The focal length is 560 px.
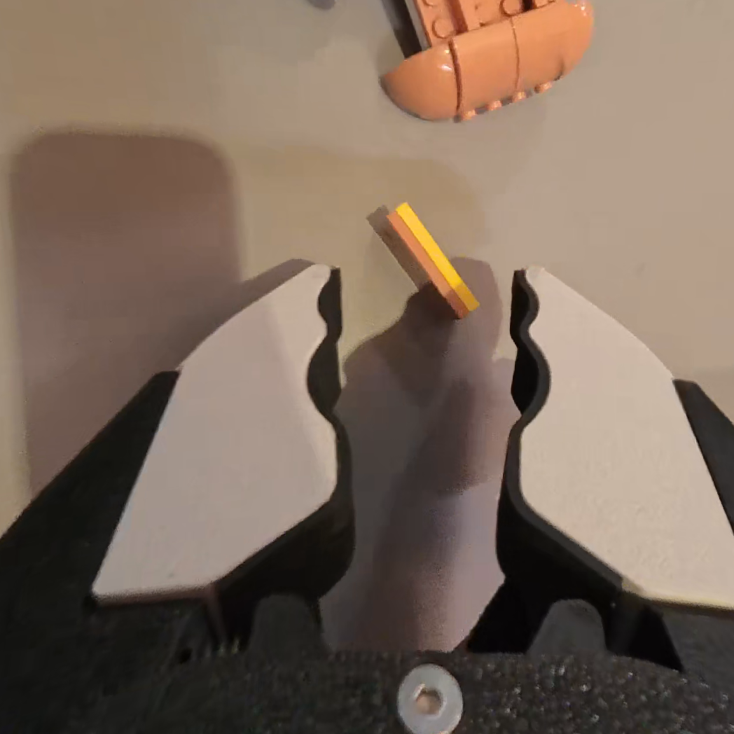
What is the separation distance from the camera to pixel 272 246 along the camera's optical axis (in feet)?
0.480

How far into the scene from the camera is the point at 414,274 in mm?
154

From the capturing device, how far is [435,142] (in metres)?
0.154

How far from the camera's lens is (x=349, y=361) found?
15.1 centimetres

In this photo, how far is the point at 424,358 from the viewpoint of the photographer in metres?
0.156

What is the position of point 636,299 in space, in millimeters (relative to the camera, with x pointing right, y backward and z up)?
(87, -170, 23)

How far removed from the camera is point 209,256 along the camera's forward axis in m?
0.143

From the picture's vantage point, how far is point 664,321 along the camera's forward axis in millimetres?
173

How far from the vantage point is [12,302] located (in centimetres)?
13.5

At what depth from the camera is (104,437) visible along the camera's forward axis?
0.087 m

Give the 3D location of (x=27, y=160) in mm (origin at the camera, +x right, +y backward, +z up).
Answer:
(-76, -134, 49)

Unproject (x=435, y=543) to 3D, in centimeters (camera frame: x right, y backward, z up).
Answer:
(2.0, -15.8, -4.6)
